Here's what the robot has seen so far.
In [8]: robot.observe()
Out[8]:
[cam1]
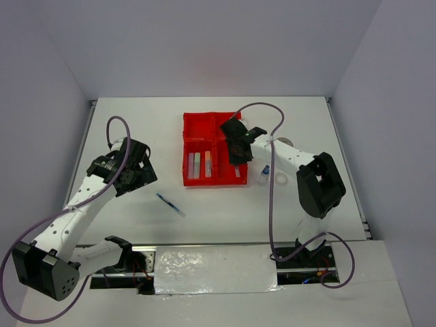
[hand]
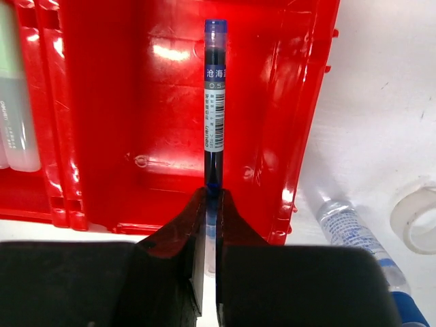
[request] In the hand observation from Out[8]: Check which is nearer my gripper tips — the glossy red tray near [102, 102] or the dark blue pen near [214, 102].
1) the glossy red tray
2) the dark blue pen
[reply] 2
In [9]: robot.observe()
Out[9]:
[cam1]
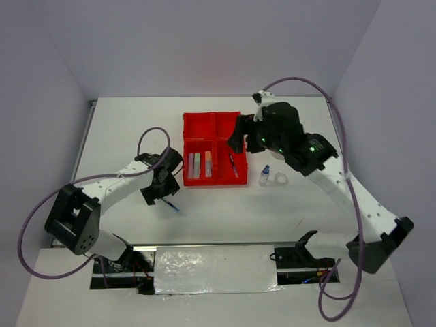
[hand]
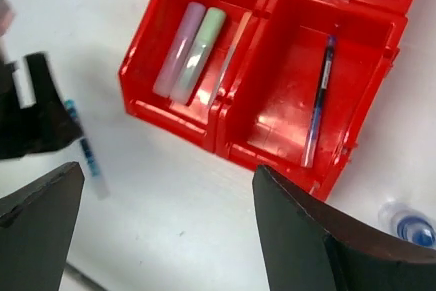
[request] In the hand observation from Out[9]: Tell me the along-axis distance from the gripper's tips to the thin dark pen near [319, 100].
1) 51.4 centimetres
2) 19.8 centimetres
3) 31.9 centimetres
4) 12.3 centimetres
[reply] 2
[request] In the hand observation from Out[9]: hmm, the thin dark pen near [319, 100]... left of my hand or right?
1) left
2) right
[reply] 2
